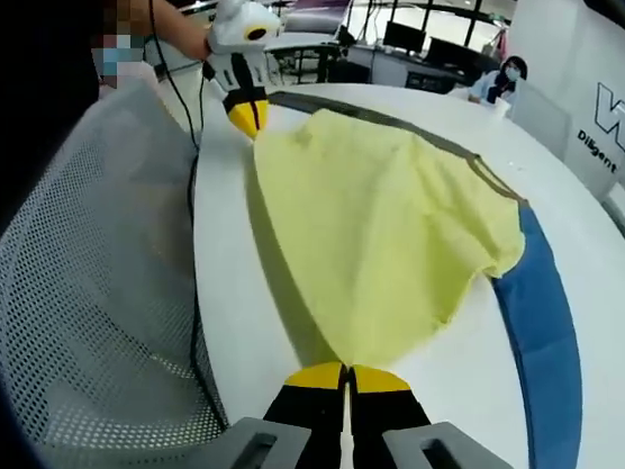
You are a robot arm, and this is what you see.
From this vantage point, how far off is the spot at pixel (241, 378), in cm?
approx. 13.2 cm
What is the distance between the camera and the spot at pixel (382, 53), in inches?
approx. 70.0 in
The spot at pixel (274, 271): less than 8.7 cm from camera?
no
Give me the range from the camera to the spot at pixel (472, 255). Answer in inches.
approx. 6.9 in
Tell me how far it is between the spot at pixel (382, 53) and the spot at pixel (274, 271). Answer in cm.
approx. 252.0 cm
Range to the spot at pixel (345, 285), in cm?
approx. 15.9 cm
